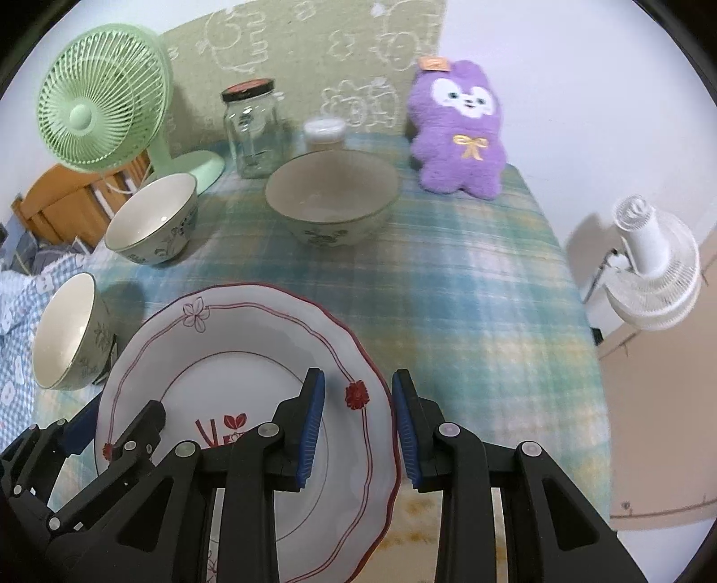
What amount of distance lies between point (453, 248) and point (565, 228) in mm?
483

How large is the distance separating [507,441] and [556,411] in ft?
0.198

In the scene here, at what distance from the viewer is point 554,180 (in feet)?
1.362

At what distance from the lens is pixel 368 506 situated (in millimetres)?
88

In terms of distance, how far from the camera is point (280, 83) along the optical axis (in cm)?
32.5

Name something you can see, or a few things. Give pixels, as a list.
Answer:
- green fan [102,97]

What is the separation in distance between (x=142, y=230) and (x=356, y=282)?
271 mm

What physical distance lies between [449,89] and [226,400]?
40.4 cm

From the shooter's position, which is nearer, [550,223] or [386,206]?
[386,206]

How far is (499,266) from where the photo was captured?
10.64 inches

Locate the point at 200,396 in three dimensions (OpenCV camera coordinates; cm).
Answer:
(-9.1, 5.2, 13.8)

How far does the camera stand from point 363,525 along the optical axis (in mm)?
83

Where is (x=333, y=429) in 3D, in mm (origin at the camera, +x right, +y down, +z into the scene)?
(-11, 56, 118)

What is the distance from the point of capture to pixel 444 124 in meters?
0.277

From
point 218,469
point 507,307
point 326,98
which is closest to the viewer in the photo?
point 218,469

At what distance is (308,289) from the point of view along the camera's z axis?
0.251m

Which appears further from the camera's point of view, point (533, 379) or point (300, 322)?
point (533, 379)

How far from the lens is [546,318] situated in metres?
0.236
